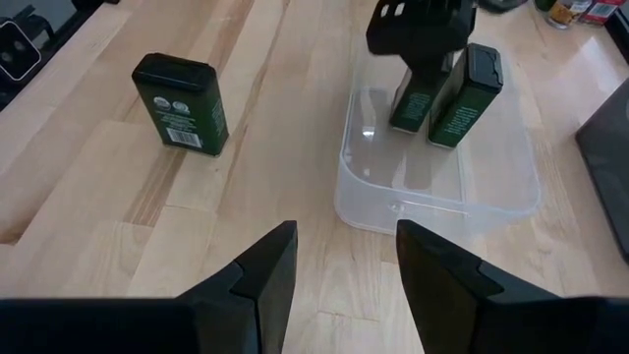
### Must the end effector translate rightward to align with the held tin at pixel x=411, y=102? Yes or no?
Yes

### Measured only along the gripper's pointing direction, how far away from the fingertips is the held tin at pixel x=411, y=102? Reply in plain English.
Approximately 8.0 in.

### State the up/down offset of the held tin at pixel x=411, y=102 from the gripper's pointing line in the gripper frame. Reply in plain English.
Just 0.7 in up.

